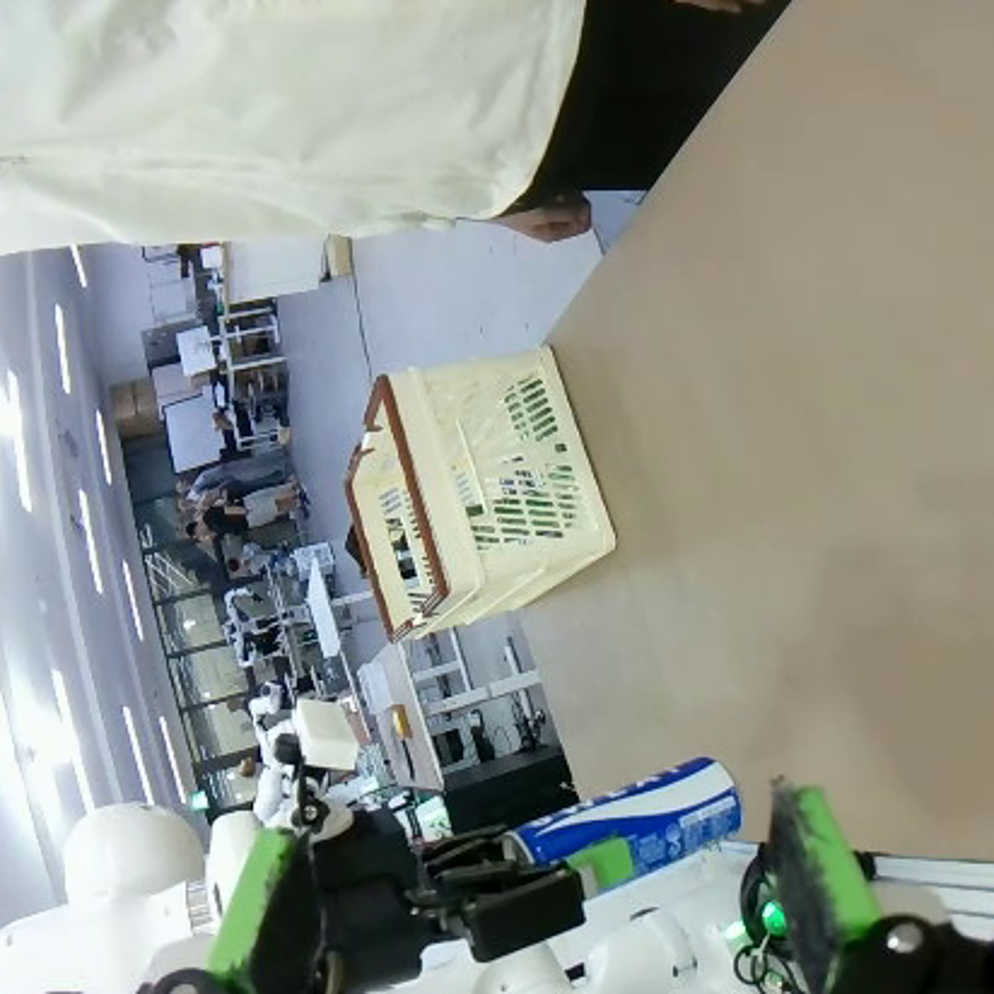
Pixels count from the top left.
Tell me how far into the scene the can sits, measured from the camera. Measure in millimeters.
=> roughly 457 millimeters
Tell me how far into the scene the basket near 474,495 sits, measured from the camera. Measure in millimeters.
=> roughly 909 millimeters
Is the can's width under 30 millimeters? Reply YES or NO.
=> NO
